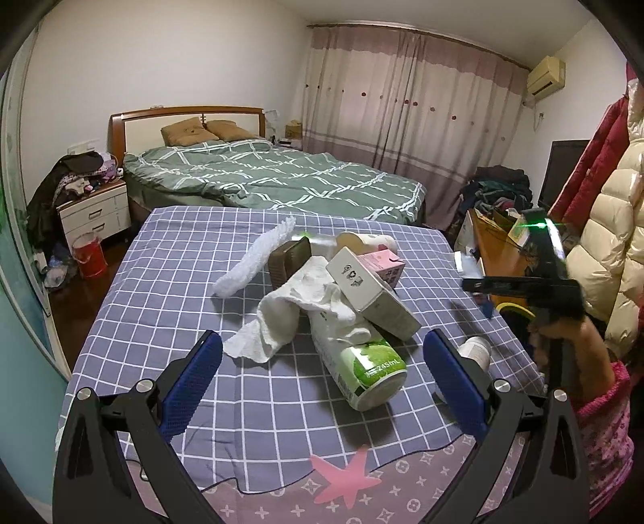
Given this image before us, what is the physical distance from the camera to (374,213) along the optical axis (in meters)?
1.050

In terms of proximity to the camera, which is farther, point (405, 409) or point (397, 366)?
point (405, 409)

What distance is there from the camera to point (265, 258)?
11.23 inches

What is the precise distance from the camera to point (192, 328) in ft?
0.777

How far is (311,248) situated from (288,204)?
0.734 meters

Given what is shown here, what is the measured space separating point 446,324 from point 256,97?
3.167m

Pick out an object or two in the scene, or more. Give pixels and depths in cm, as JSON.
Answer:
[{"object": "pink carton", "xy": [387, 266], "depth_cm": 32.0}, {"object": "cream box", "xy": [370, 298], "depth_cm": 20.0}, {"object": "white tube", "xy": [477, 351], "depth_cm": 21.2}, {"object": "green-and-white bottle", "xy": [362, 363], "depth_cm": 17.8}, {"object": "green bed", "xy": [274, 177], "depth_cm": 135.9}]

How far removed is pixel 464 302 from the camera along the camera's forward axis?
0.363 metres

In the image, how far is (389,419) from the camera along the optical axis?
18.8cm

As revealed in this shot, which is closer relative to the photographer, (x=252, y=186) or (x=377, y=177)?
(x=252, y=186)

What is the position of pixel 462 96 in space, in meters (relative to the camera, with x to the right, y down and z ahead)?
(1.653, -1.951, 2.006)

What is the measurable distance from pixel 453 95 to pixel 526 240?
1.982 m

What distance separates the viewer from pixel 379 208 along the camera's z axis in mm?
1151

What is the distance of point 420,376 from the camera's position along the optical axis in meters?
0.233

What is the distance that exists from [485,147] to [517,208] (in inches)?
43.99

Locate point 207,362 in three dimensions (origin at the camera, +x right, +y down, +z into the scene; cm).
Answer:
(-4.7, 4.0, 9.0)

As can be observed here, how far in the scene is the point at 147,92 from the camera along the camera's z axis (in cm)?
134.5

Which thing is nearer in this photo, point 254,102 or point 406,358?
point 406,358
